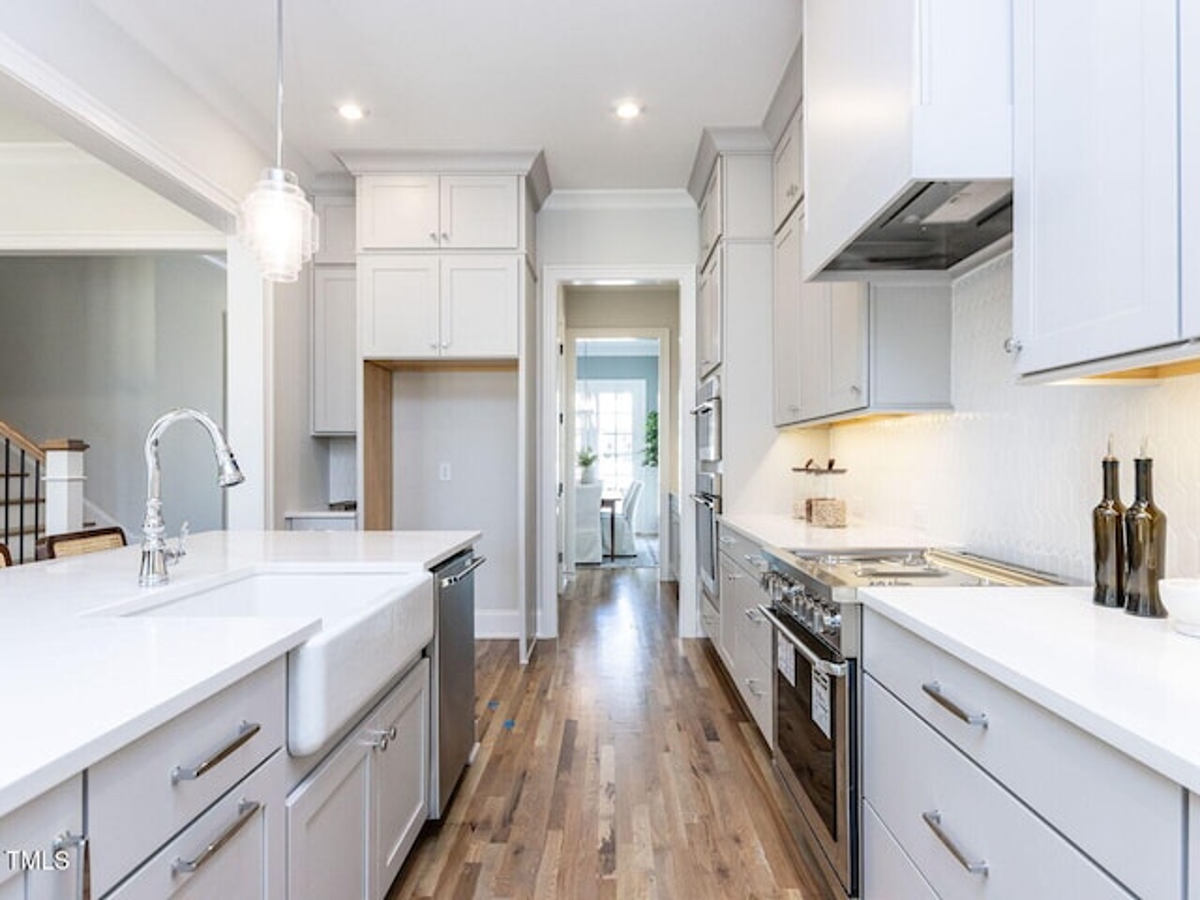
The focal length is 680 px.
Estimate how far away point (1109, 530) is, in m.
1.323
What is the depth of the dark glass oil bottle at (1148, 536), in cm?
124.9
